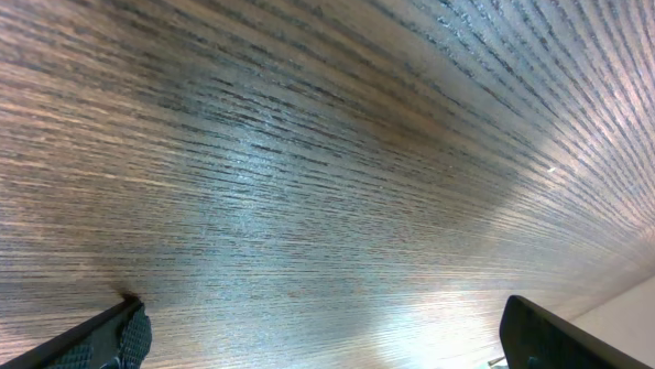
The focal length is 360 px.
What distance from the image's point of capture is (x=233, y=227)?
0.087m

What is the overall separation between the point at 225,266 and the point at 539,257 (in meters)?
0.209

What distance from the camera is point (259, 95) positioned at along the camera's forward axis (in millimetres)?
62

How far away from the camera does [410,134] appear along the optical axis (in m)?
0.086

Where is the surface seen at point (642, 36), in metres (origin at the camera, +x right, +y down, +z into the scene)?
(0.081, -0.038, 0.092)

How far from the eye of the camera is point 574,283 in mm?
364

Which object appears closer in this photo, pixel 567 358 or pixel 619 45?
pixel 567 358

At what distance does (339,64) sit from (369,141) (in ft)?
0.075

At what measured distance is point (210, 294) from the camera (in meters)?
0.107

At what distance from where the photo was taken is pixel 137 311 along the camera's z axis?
0.090 metres

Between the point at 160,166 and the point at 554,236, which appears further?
the point at 554,236

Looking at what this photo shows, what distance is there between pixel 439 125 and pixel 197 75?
58mm

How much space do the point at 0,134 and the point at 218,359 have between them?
5.08 inches

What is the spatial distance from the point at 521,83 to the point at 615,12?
0.078 ft

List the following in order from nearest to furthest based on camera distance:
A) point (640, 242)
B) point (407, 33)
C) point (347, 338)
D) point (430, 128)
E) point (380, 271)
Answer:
1. point (407, 33)
2. point (430, 128)
3. point (380, 271)
4. point (347, 338)
5. point (640, 242)

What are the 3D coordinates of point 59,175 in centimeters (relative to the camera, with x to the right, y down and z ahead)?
(-4.5, -0.1, 5.9)

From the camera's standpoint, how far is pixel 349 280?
5.46 inches

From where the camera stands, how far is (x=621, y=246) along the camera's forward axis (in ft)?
1.014

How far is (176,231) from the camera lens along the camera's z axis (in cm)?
8.0

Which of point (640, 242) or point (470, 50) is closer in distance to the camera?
point (470, 50)

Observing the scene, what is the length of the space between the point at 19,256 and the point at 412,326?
0.222 meters

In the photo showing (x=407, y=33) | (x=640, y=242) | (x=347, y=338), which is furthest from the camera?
(x=640, y=242)

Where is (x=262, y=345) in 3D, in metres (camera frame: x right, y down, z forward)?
(-0.029, 0.071, 0.157)
